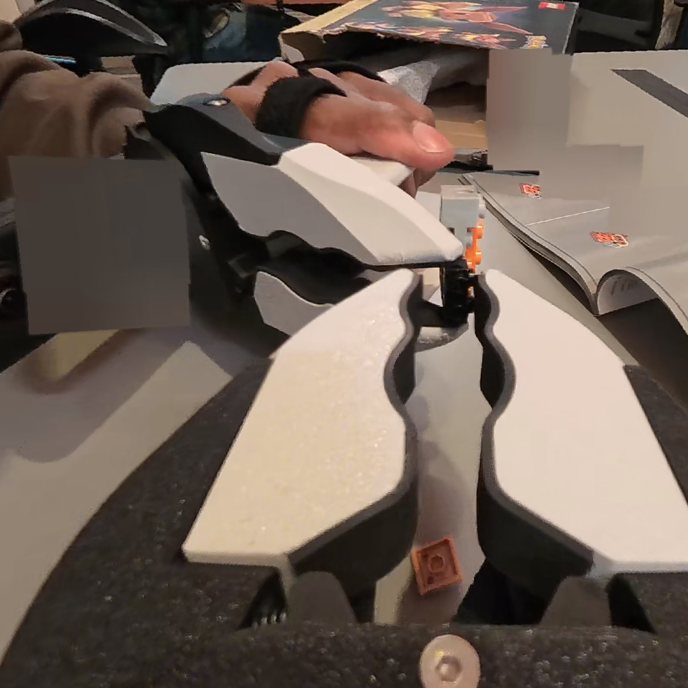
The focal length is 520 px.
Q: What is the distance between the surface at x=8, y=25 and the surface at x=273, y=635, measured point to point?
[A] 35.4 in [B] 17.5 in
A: B
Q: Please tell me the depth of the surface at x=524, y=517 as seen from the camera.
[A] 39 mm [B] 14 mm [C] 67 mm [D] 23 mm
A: C
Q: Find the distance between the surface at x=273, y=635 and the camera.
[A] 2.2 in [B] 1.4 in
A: A
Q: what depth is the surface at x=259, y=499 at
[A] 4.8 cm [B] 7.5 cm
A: B
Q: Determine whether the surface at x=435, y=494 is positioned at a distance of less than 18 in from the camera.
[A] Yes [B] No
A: A
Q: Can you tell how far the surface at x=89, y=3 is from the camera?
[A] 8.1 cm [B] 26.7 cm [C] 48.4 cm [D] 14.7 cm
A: C
